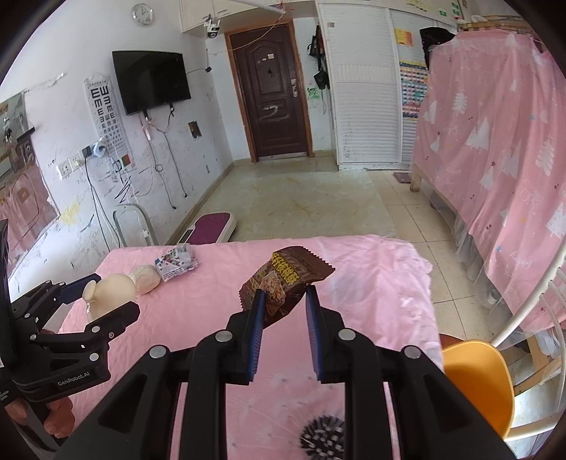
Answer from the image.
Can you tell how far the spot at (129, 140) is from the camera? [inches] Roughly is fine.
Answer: 44 in
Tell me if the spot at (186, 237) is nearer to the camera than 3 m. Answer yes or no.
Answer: yes
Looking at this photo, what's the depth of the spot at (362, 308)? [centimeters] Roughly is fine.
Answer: 21 cm
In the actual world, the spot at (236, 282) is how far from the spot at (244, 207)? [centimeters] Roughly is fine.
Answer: 181 cm
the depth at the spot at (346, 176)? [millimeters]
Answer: 2225 mm
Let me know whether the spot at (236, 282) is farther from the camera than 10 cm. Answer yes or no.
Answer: yes
